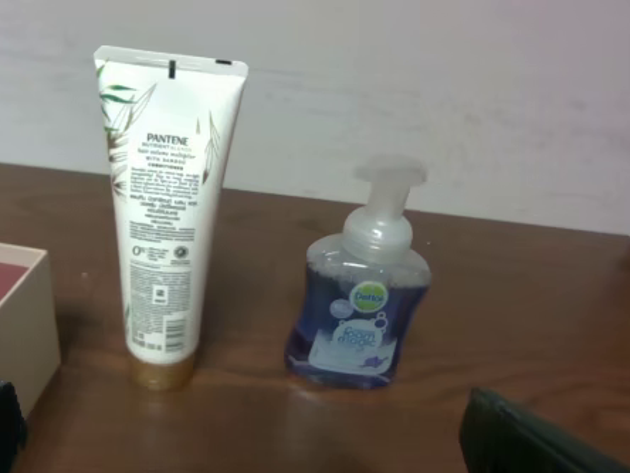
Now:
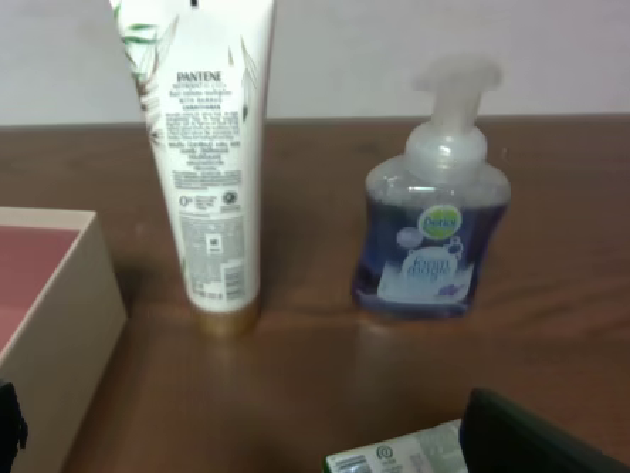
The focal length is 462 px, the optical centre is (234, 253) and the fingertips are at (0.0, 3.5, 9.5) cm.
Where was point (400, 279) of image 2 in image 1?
[331, 347]
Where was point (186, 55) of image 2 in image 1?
[158, 119]
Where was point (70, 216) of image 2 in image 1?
[19, 252]
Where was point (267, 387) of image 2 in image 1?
[196, 442]
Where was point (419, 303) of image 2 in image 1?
[346, 372]
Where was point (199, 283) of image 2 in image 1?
[140, 332]
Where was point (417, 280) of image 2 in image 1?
[346, 349]
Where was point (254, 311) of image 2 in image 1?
[190, 366]
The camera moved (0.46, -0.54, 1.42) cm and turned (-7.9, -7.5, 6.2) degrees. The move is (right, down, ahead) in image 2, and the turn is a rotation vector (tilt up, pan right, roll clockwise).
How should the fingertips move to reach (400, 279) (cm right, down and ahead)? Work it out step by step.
Same point in image 1: (331, 347)
Lens distortion: small
With the camera's turn undone = (331, 347) rotated by (7.9, 7.5, -6.2) degrees = (401, 270)
Disparity in y = 270 - 279 = -9 px, too small to triangulate
Depth by eye: about 29.5 cm
Right of the camera = (x - centre x) * depth / focal length = (400 - 234) * 29.5 / 462 = 10.6 cm
Down from the camera = (y - centre y) * depth / focal length = (279 - 253) * 29.5 / 462 = 1.7 cm
Offset = (right, down, depth) - fingertips = (10.6, 1.7, 29.5) - (0.0, 3.5, 9.5) = (10.6, -1.8, 20.0) cm
Would the fingertips close on that exact spot? no
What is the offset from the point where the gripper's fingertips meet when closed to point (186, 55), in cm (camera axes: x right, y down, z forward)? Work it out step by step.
Same point in image 1: (158, 119)
Lens distortion: small
With the camera's turn undone = (158, 119) rotated by (7.9, 7.5, -6.2) degrees = (199, 56)
Disparity in x = 199 - 186 = 13 px
Pixels from centre = 199 - 234 = -35 px
Depth = (focal length * move right - pixels from centre * move ahead) / disparity = (462 * 0.46 - (-35) * 1.42) / 13 = (212.52 - (-49.7)) / 13 = 262.22 / 13 = 20.2 cm
Right of the camera = (x - centre x) * depth / focal length = (186 - 234) * 20.2 / 462 = -2.1 cm
Down from the camera = (y - centre y) * depth / focal length = (55 - 253) * 20.2 / 462 = -8.7 cm
Offset = (right, down, depth) - fingertips = (-2.1, -8.7, 20.2) - (0.0, 3.5, 9.5) = (-2.1, -12.2, 10.7) cm
Would the fingertips close on that exact spot? no
